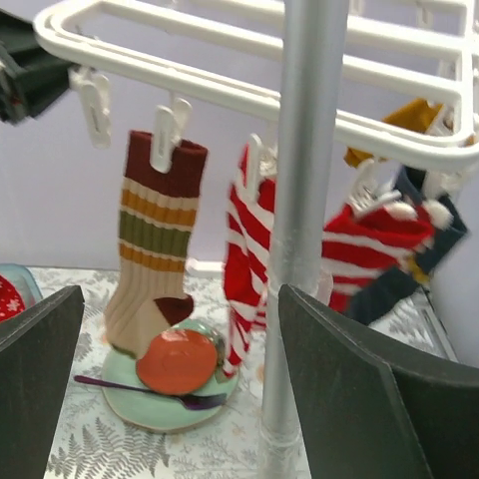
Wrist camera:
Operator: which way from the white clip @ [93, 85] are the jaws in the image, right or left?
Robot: Right
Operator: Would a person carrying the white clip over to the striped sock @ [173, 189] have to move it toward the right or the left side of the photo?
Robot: Right
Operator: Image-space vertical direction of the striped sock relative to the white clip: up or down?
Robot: Down
